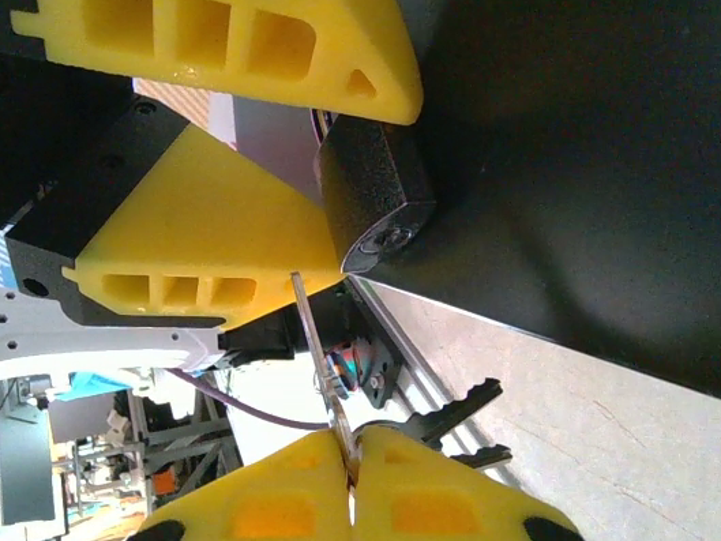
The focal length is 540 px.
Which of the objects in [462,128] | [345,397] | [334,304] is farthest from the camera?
[345,397]

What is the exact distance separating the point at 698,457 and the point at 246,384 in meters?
0.78

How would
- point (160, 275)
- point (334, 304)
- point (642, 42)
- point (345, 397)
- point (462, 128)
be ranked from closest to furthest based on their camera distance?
point (642, 42) → point (462, 128) → point (160, 275) → point (334, 304) → point (345, 397)

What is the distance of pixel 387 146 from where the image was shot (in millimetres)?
107

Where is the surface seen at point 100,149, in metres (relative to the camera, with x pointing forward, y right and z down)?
(0.135, -0.067, -0.031)

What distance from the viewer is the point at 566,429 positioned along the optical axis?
0.31 m

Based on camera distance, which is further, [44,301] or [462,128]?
[44,301]

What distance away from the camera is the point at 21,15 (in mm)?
71

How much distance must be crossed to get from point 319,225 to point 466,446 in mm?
301

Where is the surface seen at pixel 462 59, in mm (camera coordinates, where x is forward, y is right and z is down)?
(93, 18, -37)

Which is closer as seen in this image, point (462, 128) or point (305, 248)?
point (462, 128)

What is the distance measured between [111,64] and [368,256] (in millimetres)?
67

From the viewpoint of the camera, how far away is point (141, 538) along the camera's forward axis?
0.199 ft

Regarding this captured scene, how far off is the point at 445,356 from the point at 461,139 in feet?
1.07

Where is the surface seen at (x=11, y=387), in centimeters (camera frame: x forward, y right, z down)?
(94.8, -63.4, 21.3)

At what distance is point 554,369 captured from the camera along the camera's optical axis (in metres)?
0.31

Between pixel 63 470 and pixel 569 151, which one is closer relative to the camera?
pixel 569 151

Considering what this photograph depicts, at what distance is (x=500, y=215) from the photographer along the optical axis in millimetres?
91

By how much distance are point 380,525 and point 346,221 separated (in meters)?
0.07

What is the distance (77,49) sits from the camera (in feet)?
0.25

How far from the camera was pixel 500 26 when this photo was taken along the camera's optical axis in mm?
84

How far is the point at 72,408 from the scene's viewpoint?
3574 mm
